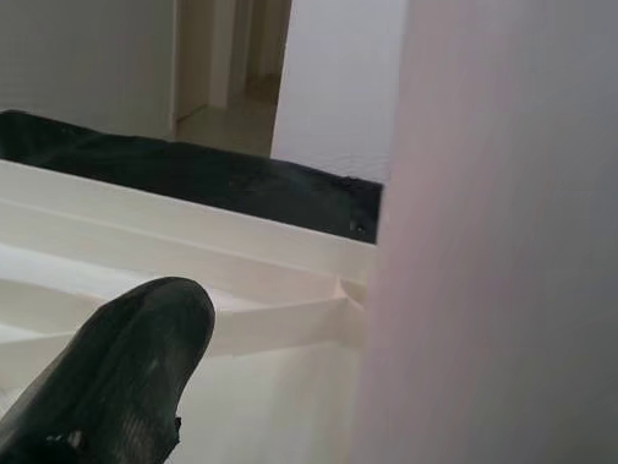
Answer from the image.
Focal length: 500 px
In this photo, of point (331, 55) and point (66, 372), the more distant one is point (331, 55).
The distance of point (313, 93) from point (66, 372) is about 413 millimetres.
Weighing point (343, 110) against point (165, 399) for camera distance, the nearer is point (165, 399).
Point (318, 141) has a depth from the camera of 461 millimetres.
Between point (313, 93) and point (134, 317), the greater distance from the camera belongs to point (313, 93).
